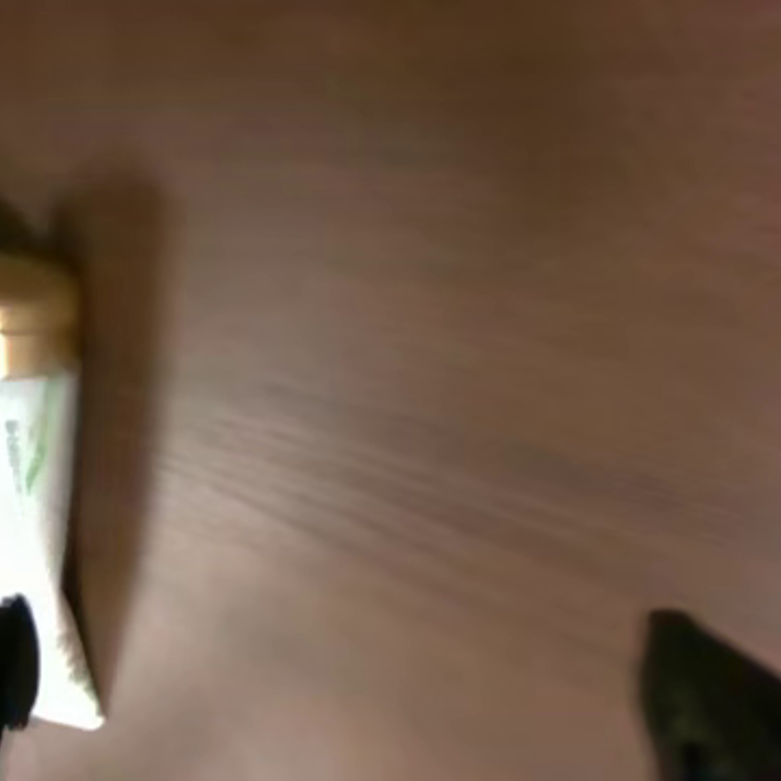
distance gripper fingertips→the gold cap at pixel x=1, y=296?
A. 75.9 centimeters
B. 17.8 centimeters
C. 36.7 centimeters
B. 17.8 centimeters
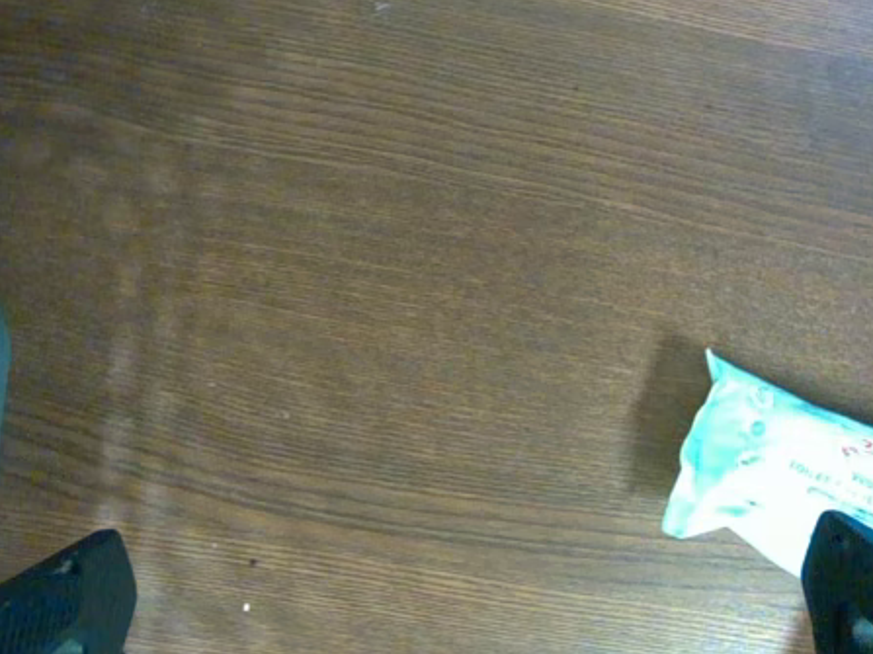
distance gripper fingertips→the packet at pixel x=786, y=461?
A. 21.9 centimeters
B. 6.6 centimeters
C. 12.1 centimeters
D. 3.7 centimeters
A. 21.9 centimeters
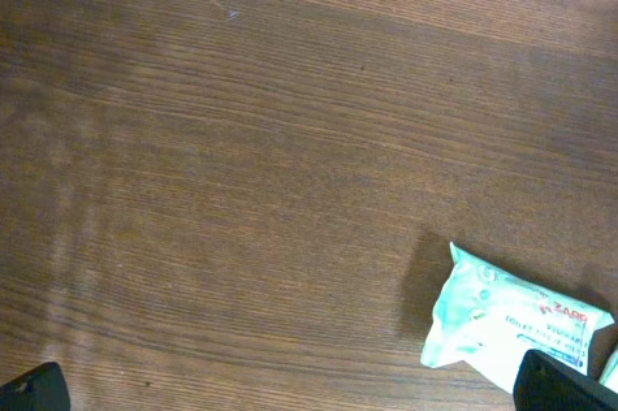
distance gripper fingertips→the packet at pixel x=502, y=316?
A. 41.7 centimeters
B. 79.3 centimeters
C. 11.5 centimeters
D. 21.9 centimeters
D. 21.9 centimeters
